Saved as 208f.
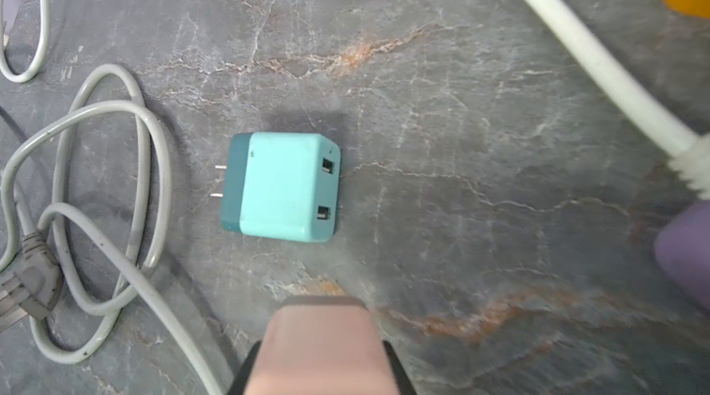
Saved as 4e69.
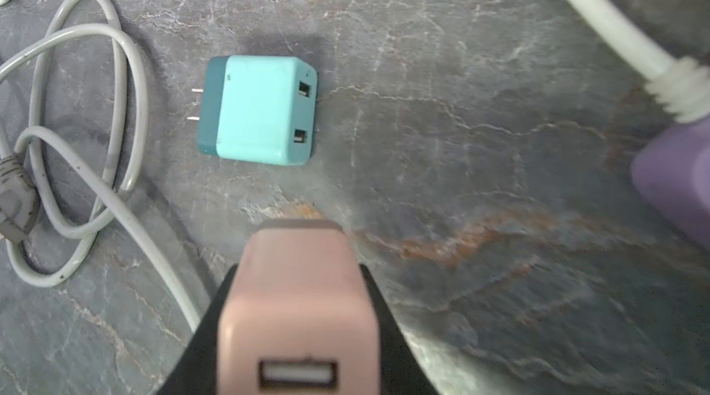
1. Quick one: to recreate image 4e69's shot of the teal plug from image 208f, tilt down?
yes
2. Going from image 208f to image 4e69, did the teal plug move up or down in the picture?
up
